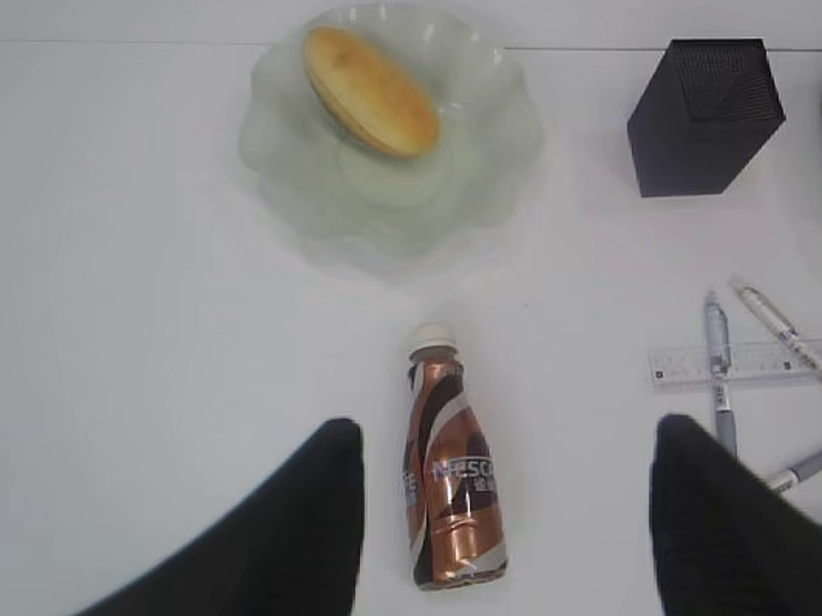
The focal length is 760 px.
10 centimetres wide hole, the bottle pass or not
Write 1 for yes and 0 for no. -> 1
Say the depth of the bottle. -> Roughly 46.3 centimetres from the viewpoint.
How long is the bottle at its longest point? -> 16.3 centimetres, roughly.
